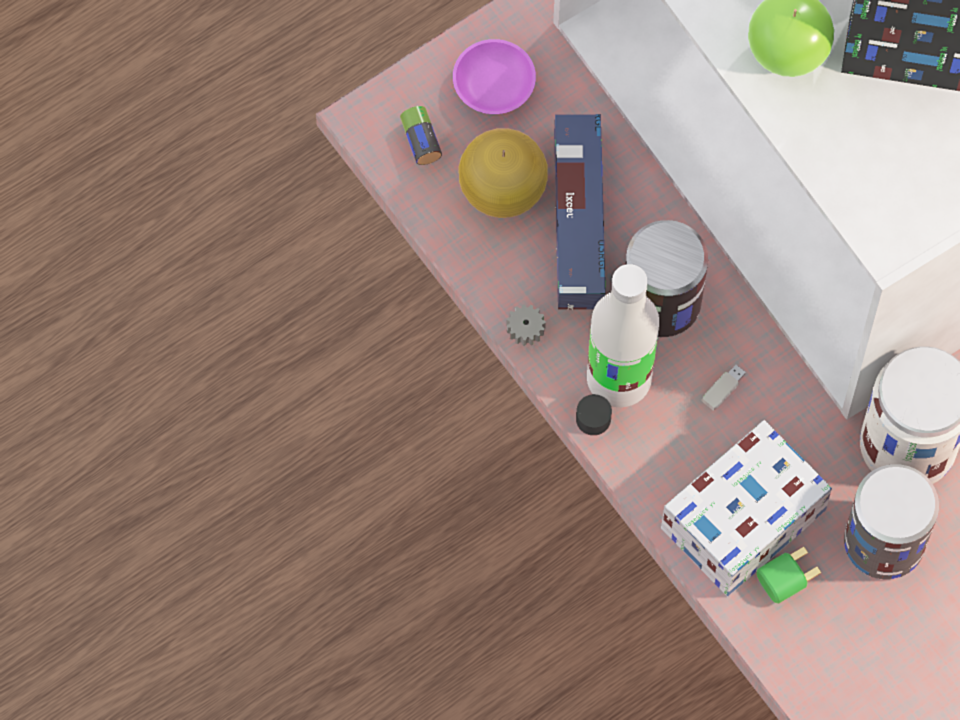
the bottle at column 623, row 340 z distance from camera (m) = 3.25
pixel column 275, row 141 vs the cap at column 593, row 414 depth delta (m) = 1.03
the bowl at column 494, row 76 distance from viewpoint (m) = 3.51
